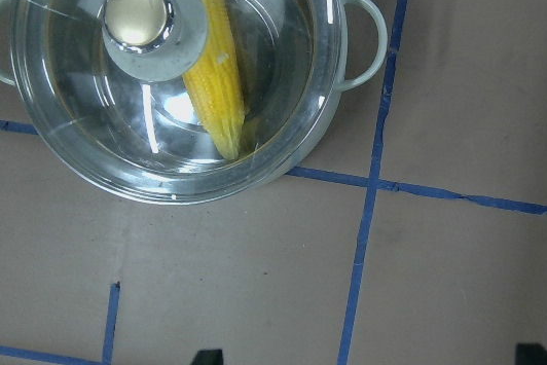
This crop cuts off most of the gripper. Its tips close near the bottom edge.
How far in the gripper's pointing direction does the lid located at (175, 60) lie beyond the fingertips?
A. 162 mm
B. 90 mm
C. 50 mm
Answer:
A
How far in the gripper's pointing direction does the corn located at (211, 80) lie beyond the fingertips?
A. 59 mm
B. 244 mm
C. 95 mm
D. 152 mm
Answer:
B
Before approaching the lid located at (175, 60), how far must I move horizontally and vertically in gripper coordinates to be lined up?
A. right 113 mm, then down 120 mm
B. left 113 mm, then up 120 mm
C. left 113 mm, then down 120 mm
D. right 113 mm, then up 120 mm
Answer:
B
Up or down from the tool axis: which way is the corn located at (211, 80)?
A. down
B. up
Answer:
B
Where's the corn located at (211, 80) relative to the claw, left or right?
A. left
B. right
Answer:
A
